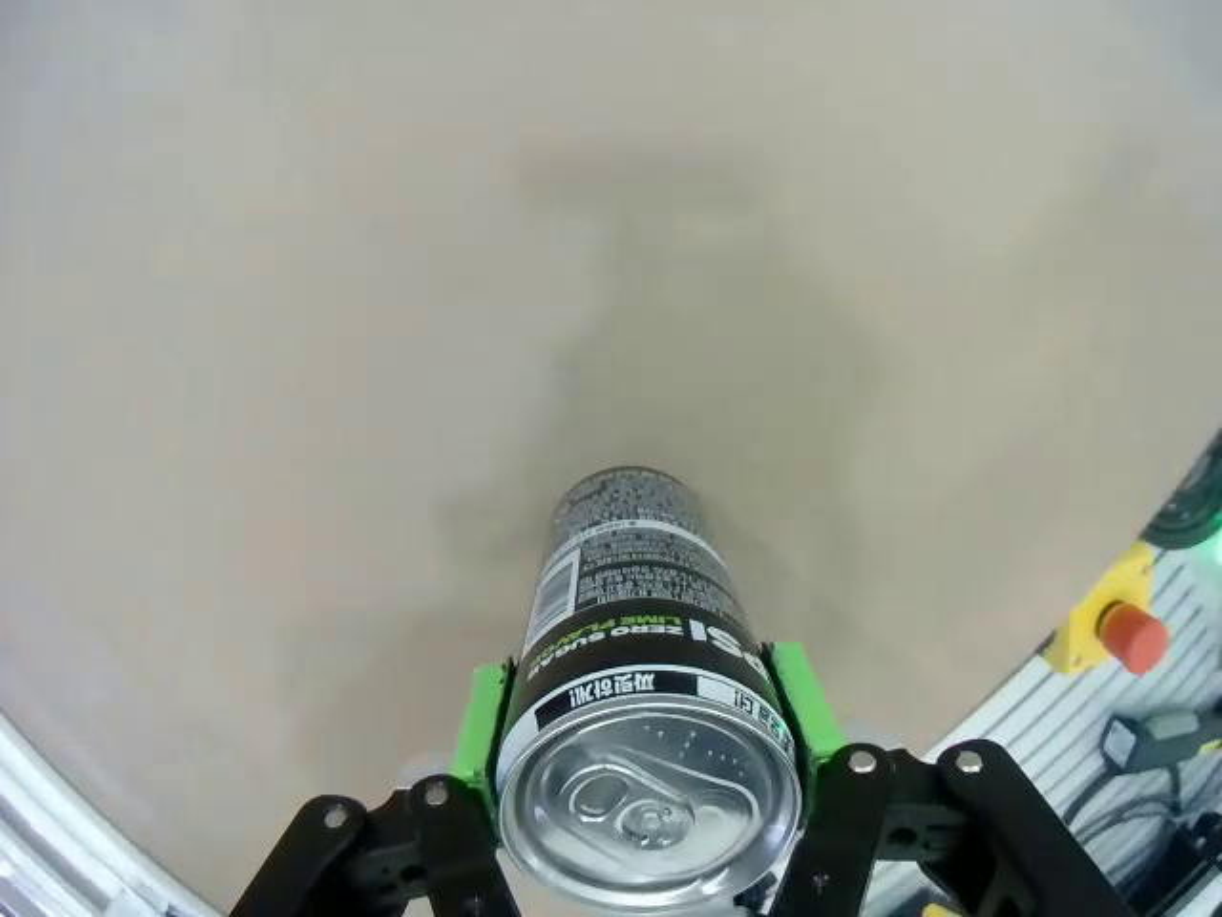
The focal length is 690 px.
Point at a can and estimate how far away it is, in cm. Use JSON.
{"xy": [646, 774], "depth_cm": 10.8}
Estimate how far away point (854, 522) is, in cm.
25.4
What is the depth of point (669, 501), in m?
0.202
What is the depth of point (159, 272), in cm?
21.3
